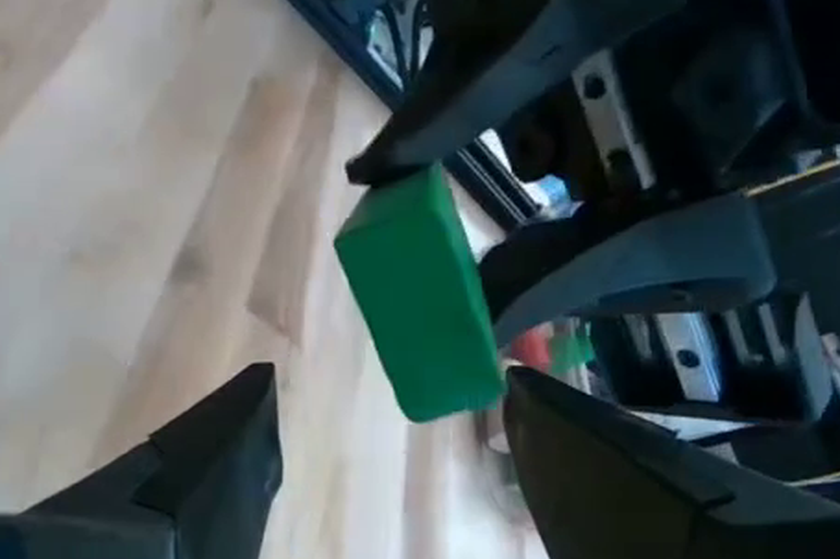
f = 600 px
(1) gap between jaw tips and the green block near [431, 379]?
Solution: 1.6 centimetres
